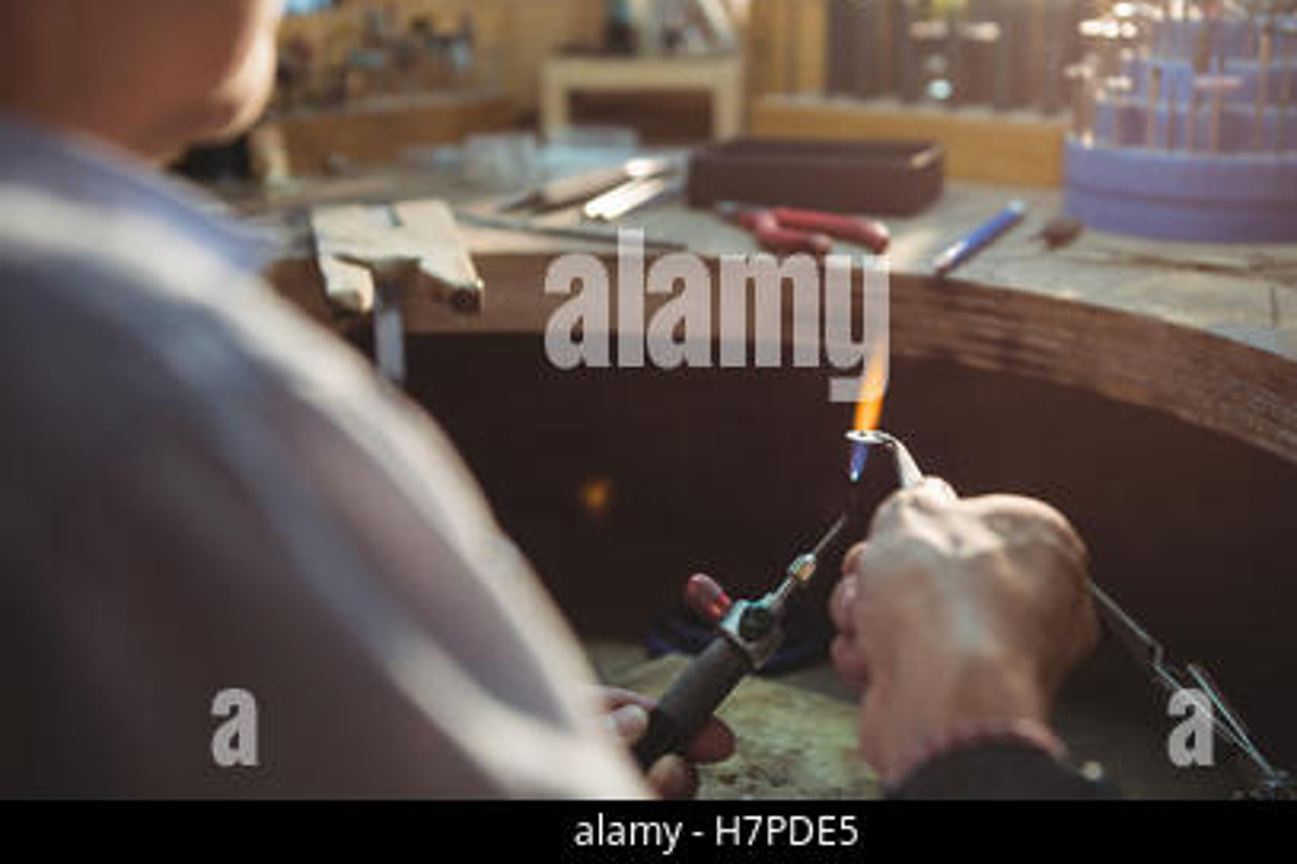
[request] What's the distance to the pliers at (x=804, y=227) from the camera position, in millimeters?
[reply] 1622 mm
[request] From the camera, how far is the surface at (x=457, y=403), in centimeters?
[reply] 201.4 cm
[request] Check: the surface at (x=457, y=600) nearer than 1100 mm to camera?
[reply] yes
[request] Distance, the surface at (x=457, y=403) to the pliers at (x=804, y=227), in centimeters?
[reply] 48.6 cm
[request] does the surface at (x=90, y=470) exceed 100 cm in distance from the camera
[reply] no
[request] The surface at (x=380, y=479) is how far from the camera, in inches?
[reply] 33.0 in
